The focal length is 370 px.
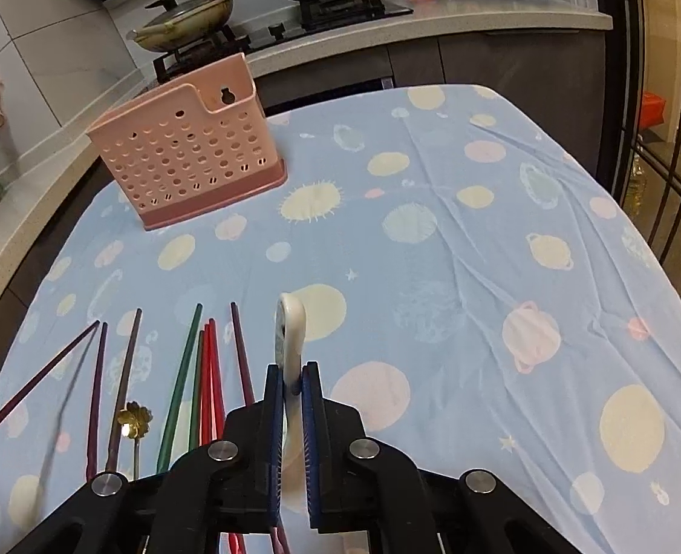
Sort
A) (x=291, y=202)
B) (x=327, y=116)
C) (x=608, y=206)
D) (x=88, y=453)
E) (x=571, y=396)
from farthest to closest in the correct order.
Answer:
(x=327, y=116)
(x=291, y=202)
(x=608, y=206)
(x=88, y=453)
(x=571, y=396)

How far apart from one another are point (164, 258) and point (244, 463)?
0.34m

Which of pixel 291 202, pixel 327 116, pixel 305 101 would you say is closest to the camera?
pixel 291 202

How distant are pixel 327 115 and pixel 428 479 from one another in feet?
1.57

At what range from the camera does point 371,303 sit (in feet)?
0.87

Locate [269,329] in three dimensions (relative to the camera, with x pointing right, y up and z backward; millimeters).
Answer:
(-51, -38, -268)

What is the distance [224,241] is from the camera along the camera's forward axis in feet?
1.16

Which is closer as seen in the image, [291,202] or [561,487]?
[561,487]

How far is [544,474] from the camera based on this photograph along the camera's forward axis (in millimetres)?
159

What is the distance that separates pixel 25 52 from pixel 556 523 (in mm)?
1197

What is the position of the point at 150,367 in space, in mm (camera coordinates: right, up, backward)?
(-149, -72, -265)

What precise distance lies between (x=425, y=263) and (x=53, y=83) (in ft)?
3.38

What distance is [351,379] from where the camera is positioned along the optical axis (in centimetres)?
22.7

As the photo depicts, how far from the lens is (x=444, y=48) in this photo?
709 millimetres

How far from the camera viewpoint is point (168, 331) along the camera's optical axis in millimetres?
288

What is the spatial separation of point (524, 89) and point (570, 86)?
156 millimetres

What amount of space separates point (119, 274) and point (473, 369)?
0.36 meters

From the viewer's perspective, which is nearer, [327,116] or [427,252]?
[427,252]

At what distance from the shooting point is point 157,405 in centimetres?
23.9

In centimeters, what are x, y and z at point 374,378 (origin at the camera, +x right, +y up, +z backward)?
(2.1, -6.2, -22.4)

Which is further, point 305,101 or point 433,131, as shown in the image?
point 305,101

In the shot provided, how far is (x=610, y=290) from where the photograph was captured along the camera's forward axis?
0.22 meters

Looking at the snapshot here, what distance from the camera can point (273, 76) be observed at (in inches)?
28.78
